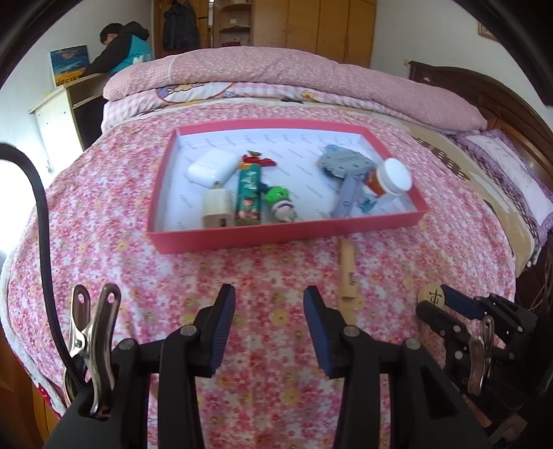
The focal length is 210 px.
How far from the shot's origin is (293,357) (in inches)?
5.15

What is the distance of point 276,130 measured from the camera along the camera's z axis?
0.873ft

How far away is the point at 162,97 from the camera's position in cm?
54.6

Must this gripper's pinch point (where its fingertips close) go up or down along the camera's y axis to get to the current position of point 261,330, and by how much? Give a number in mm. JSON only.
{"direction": "down", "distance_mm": 33}

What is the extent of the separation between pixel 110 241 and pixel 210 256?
10.1 cm

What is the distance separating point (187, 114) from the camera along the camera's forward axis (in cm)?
39.3

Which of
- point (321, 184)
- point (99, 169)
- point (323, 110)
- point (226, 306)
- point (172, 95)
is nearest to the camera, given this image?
point (226, 306)

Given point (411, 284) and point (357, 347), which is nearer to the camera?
point (357, 347)

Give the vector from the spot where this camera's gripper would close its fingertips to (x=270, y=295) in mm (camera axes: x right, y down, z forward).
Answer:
(2, 10, 25)

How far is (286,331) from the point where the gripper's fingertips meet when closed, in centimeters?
3.8

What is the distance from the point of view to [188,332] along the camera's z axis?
7.4 centimetres

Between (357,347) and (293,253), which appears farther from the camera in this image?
(293,253)

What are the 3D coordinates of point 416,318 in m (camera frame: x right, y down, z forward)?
(0.138, 0.077, 0.150)

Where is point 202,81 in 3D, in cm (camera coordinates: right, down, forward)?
(-22.0, -51.8, 54.7)

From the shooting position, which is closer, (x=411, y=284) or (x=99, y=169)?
(x=411, y=284)

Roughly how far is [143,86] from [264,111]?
0.49 metres

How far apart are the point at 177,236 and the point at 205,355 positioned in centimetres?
10.1

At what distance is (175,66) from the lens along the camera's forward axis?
19.22 inches

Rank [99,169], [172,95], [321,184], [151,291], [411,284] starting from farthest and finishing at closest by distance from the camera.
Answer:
[172,95], [99,169], [321,184], [411,284], [151,291]

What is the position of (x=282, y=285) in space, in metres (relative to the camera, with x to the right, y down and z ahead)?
(0.011, 0.039, 0.161)

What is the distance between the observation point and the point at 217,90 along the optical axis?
22.71 inches

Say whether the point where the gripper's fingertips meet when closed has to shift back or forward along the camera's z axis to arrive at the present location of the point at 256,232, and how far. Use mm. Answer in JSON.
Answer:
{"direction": "forward", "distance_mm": 26}

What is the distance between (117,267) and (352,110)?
2.705ft

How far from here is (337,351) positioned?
67 mm

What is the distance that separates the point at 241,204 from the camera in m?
0.19

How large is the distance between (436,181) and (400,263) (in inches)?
10.04

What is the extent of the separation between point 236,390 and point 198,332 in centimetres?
7.7
